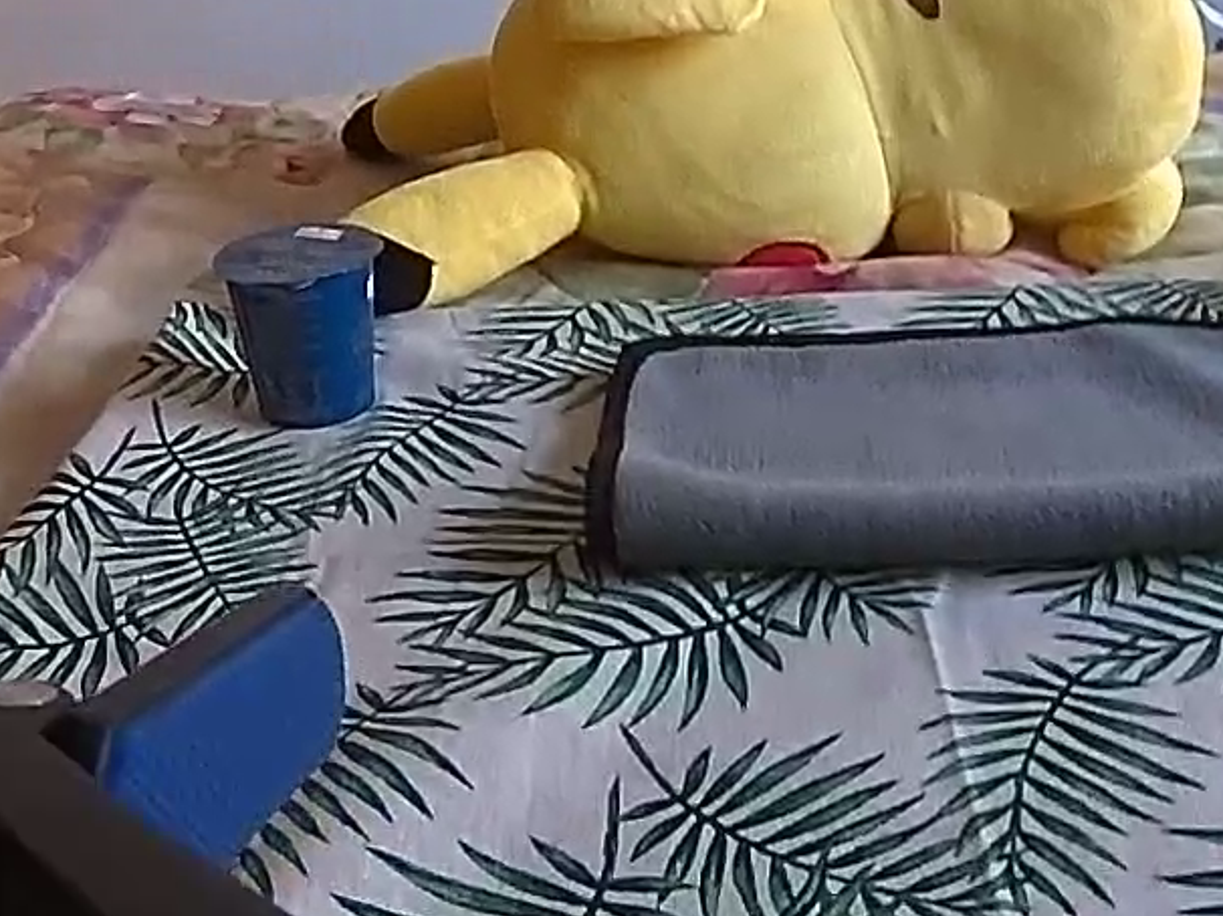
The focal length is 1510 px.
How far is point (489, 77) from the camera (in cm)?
75.2
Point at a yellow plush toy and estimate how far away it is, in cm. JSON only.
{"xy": [846, 103], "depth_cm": 72.3}
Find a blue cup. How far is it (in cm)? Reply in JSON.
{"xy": [303, 319], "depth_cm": 51.7}
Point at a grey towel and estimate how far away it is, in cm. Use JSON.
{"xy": [1014, 448], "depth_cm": 49.6}
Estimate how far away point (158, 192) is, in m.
0.783
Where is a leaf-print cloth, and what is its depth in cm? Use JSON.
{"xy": [699, 791], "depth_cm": 35.1}
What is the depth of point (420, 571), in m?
0.442
